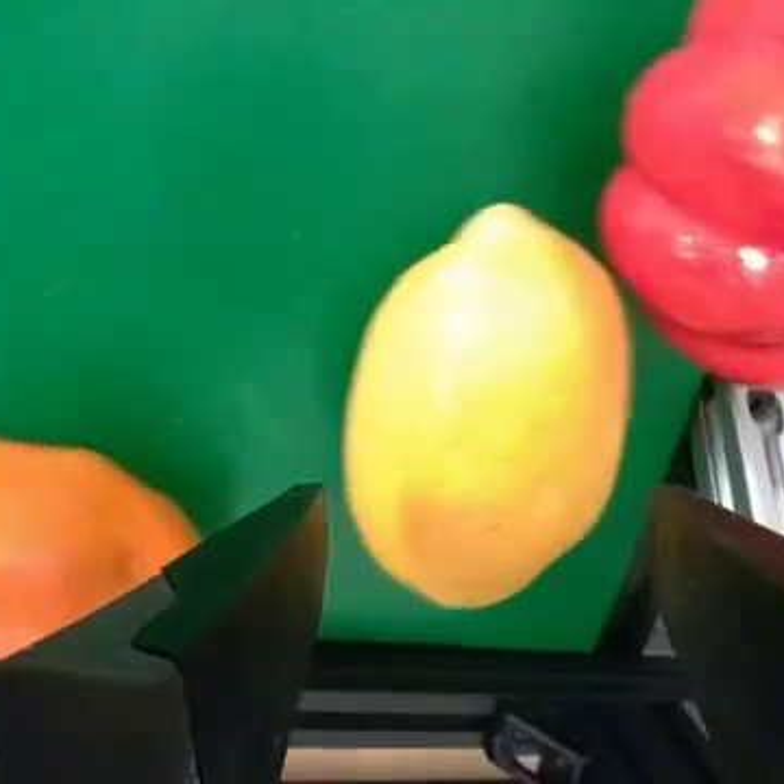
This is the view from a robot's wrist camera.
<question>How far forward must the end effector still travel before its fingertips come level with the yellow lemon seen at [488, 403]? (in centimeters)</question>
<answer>2.0 cm in the pointing direction.</answer>
